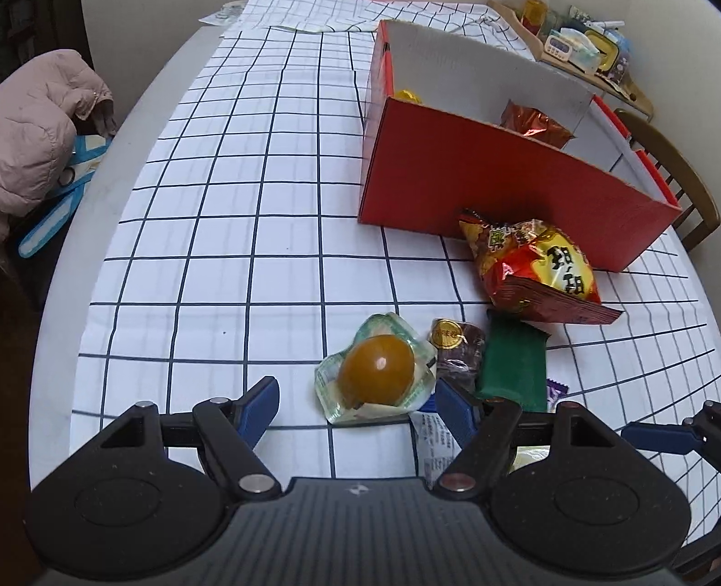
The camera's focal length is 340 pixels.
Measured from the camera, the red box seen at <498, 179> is 20.5 centimeters away.
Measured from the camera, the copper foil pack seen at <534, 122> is 31.3 centimeters away.
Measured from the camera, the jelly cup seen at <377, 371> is 17.2 centimeters away.
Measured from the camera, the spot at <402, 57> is 31.1 centimeters away.
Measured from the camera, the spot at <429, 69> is 32.1 centimeters away.
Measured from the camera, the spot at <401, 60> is 31.3 centimeters away.
